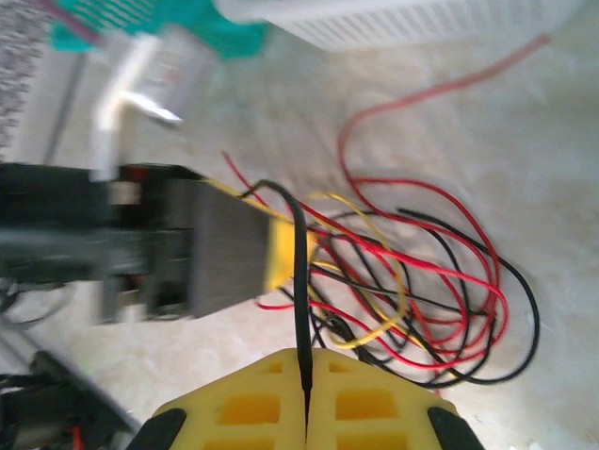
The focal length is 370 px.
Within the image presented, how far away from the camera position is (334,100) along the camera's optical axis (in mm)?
330

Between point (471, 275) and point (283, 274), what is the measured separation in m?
0.145

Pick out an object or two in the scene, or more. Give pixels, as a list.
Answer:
- black cable (299, 281)

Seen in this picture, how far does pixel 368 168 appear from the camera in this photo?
0.300 metres

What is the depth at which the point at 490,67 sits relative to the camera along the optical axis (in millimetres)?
267

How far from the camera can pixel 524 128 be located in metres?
0.248

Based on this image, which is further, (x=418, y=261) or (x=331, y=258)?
(x=331, y=258)

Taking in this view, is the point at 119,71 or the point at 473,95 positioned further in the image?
the point at 473,95

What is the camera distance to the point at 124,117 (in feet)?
0.530

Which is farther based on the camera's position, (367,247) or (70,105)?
(70,105)

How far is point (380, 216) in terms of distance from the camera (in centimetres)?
28.7

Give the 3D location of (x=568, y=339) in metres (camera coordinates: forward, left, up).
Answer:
(0.214, -0.157, -0.067)

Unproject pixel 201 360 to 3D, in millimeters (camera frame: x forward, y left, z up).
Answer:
(349, 93, -129)

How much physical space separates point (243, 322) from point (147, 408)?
0.491ft

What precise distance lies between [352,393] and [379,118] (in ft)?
0.879

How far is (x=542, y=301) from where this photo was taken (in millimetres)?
224

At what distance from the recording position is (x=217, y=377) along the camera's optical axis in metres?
0.335

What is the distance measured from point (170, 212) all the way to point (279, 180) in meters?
0.196
